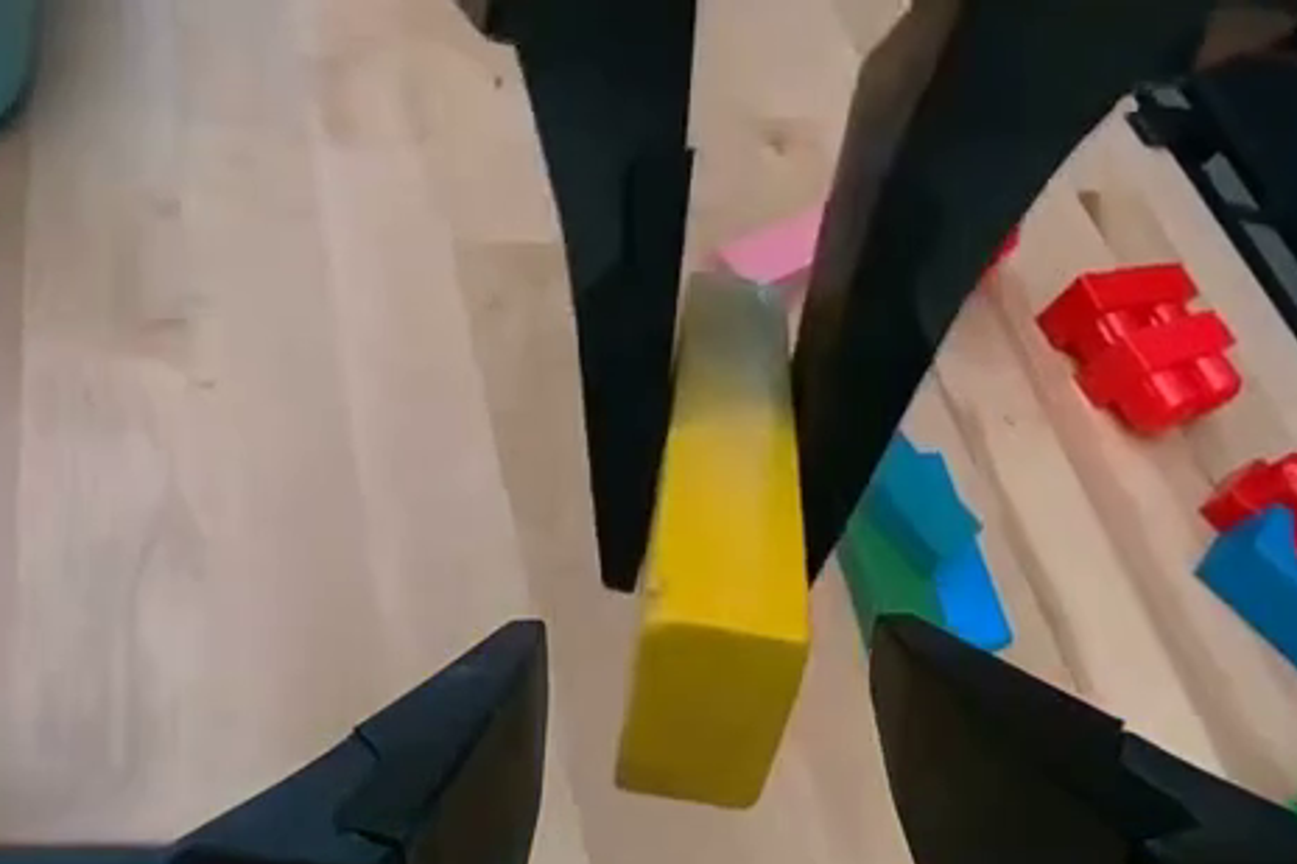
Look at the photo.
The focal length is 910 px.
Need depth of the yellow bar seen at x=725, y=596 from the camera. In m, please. 0.080 meters
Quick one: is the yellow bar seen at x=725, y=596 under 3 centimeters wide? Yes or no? yes
